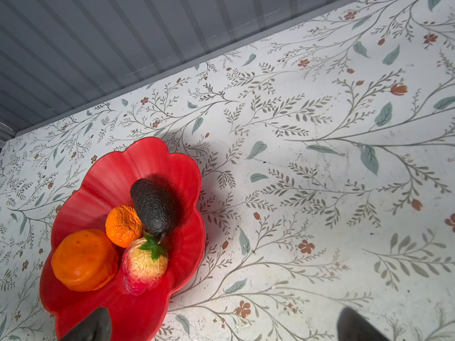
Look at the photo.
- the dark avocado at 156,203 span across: 5.0 centimeters
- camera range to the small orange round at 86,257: 27.8 centimeters
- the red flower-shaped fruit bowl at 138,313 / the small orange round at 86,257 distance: 9.0 centimeters
